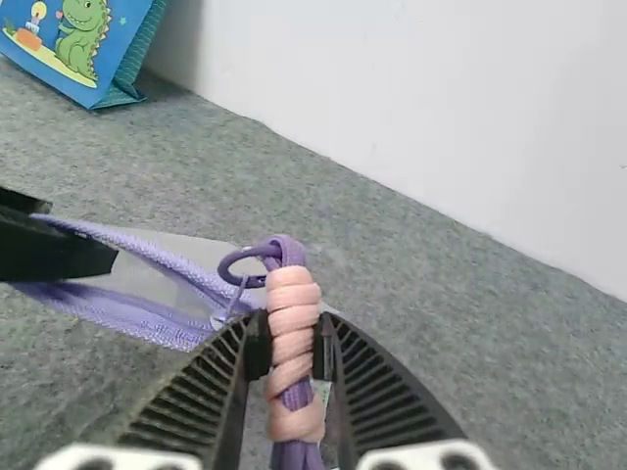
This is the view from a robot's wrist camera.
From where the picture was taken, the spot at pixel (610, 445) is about 331 millimetres away.
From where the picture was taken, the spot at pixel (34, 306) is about 306 millimetres away.
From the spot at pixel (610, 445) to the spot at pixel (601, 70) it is 314 millimetres.
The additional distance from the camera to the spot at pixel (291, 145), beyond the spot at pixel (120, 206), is 164 millimetres.
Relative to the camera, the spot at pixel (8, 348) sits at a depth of 279 millimetres.
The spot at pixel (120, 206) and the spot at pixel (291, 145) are 236 millimetres apart.
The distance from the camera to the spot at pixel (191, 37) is 572 millimetres.
